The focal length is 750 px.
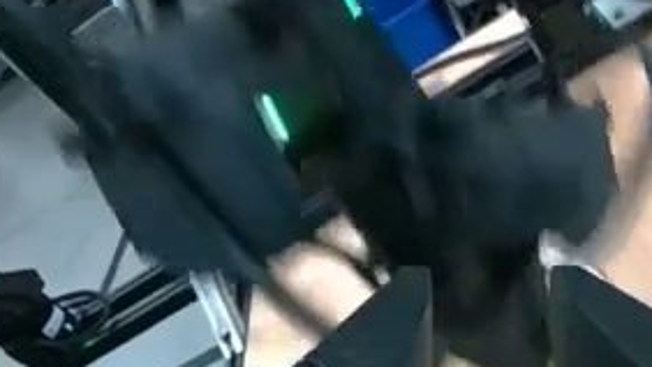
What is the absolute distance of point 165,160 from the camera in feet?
0.74

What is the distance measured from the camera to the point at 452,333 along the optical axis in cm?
27.2

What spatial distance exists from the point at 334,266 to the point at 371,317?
0.56 metres

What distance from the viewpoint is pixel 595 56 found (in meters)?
0.61

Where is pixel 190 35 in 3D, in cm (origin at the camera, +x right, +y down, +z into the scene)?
(-3.9, -4.3, 22.4)

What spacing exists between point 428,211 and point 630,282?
0.22m

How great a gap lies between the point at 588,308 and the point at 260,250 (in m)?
0.15

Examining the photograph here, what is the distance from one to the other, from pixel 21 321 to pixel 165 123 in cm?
63.2

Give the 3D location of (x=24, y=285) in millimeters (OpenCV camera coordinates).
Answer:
(-298, 102, 789)

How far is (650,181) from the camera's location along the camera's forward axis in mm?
482

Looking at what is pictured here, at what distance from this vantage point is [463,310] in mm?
272

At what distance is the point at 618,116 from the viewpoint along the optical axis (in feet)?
1.81

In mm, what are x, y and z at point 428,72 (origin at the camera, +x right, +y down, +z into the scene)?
(112, -119, 793)

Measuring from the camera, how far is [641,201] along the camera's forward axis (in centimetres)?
47.4

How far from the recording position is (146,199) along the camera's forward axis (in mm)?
235

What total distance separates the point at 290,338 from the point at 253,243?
400 mm

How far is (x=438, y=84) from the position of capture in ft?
2.46
